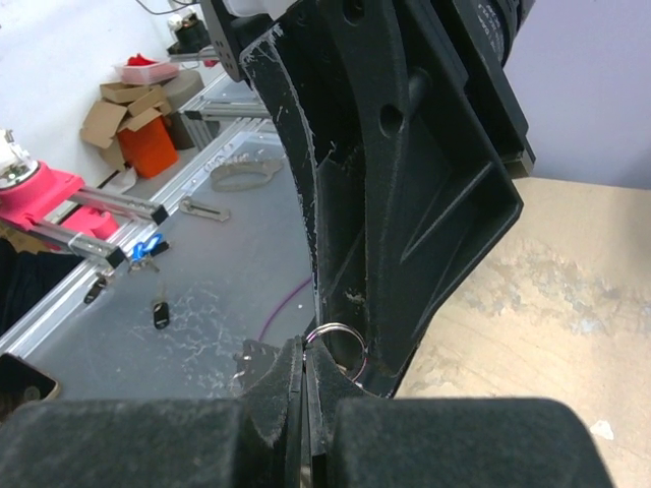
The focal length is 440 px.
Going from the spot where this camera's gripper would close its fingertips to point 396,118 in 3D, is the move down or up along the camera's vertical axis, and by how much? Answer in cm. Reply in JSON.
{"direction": "up", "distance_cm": 6.6}

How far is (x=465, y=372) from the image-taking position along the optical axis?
1.510 feet

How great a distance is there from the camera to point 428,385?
46.1 cm

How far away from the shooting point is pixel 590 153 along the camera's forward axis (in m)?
0.61

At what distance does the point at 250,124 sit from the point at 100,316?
0.52 meters

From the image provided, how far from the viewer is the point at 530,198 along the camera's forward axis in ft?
2.02

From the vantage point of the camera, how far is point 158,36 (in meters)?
2.64

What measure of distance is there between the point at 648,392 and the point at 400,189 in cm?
40.4

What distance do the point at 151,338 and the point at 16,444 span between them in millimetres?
612

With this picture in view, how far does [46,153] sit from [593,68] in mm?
2591

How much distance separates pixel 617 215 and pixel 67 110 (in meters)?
2.65

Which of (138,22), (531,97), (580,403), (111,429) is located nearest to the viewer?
(111,429)

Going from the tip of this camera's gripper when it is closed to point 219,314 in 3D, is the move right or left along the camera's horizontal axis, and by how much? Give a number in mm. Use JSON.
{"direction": "left", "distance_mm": 138}

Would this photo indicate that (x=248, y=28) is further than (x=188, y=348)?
No

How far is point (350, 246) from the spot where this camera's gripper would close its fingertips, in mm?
35

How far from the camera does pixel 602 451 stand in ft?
0.10

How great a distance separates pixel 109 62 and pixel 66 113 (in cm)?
38.6

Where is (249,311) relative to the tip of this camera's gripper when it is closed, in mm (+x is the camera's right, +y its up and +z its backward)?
(-94, -62, -435)

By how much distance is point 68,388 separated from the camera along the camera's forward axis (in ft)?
1.84

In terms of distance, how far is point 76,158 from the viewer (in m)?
2.47

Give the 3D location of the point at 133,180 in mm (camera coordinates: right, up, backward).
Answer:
(-1131, 374, -2562)

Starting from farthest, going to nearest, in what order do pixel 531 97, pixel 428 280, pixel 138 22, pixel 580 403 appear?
pixel 138 22 → pixel 531 97 → pixel 580 403 → pixel 428 280

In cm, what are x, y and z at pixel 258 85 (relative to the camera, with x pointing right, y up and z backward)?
(-2.5, 6.0, -16.7)

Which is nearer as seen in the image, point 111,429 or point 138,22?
point 111,429

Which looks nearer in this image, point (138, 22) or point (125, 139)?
point (125, 139)

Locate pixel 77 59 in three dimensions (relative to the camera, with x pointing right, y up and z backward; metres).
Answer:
(-1.356, 1.010, -2.364)

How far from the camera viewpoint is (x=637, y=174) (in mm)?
598
